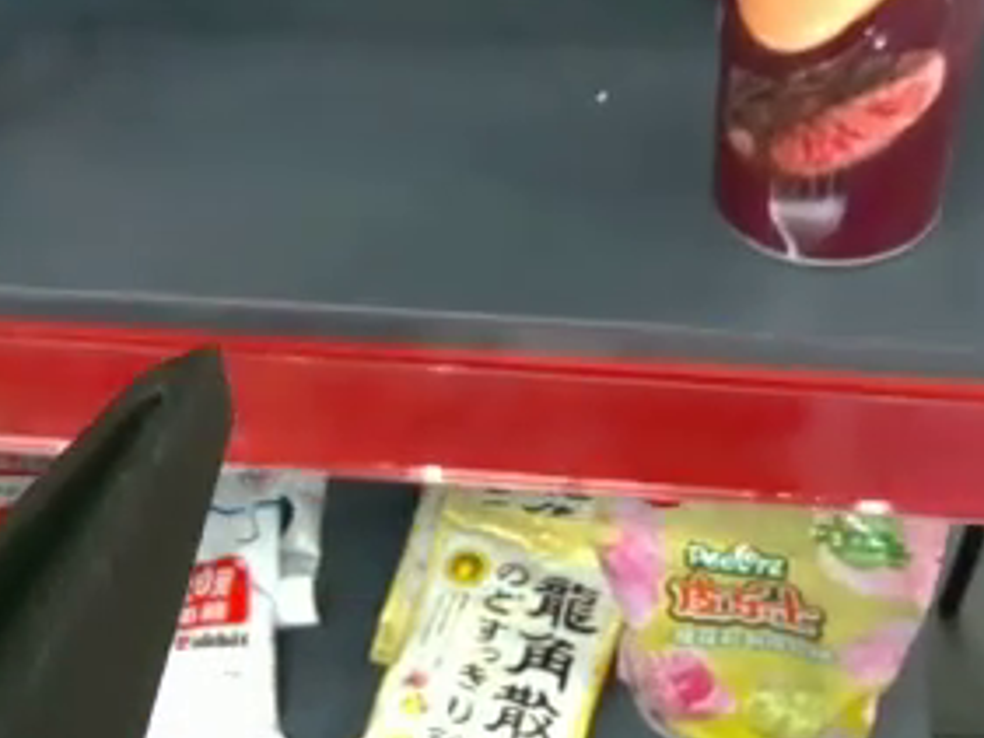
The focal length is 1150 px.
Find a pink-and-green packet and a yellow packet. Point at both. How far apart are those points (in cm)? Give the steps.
Pink-and-green packet: pixel (765, 620), depth ≈ 57.9 cm
Yellow packet: pixel (509, 655), depth ≈ 68.5 cm
Offset in the image plane ≈ 14.0 cm
Depth offset = 68.5 - 57.9 = 10.6 cm
Total distance = sqrt(offset in the image plane^2 + depth offset^2) = sqrt(14.0^2 + 10.6^2) = 17.6 cm
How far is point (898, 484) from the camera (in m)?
0.307
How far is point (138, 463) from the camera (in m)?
0.104
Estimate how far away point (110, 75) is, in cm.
40.1
